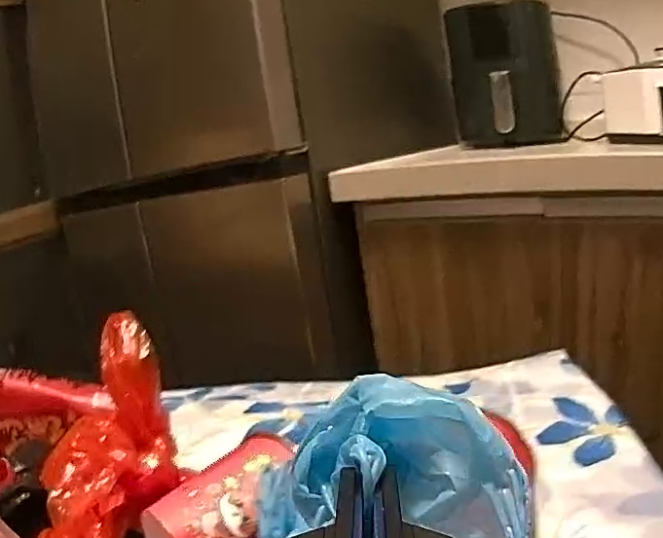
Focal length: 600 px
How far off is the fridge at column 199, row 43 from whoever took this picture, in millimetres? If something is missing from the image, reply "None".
908 mm
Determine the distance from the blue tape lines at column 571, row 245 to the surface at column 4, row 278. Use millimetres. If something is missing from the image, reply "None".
None
